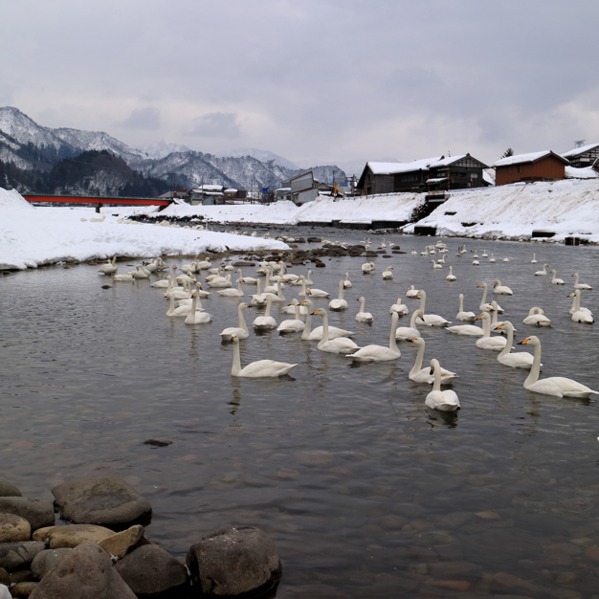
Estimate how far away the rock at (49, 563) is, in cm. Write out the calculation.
Edges: (37, 580), (72, 548)
Real size ≈ 39.9 cm
Size in the image = √((72 − 37)² + (580 − 548)²) = 47 px
Focal length ≈ 630 px
Depth = focal length × real size ÷ size in the image = 630 × 39.9 ÷ 47 = 534.8 cm
